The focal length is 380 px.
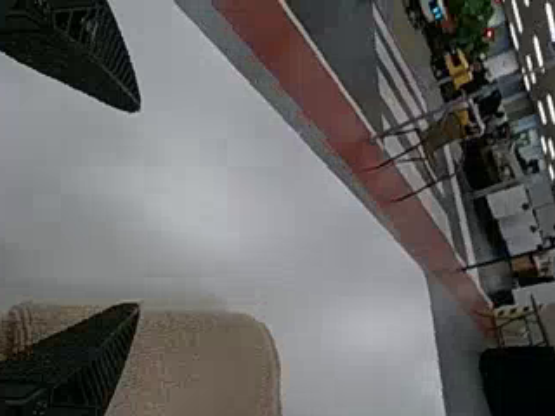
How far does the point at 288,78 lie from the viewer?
8.960 feet

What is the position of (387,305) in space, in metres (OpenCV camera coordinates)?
(0.168, 0.149, 0.567)

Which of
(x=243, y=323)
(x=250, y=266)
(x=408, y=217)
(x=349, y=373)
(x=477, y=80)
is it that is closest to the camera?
(x=243, y=323)

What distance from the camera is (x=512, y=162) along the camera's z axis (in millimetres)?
7214

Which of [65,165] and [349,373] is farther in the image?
[349,373]

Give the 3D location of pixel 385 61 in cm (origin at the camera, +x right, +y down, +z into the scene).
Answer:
(141.0, -190.6, 480.7)

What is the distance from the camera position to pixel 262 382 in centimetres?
27.4

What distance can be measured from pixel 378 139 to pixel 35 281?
3.610 meters

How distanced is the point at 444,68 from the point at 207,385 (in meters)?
8.590

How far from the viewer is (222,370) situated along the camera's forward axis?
0.252 m

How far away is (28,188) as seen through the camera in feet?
0.702

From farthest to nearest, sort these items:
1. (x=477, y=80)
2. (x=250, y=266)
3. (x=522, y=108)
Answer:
1. (x=477, y=80)
2. (x=522, y=108)
3. (x=250, y=266)

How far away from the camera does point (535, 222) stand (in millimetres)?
7262

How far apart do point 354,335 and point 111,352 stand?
360 mm

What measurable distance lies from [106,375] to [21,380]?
0.034 m

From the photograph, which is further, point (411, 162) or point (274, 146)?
point (411, 162)

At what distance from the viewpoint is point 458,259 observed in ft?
15.940

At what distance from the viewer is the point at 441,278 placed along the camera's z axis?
4.049 metres

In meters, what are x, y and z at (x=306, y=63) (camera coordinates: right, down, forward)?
(0.225, -1.130, 2.911)

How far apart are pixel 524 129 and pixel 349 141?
589.3 centimetres

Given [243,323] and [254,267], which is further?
[254,267]

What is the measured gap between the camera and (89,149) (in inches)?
9.87

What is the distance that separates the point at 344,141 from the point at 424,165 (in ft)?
6.676
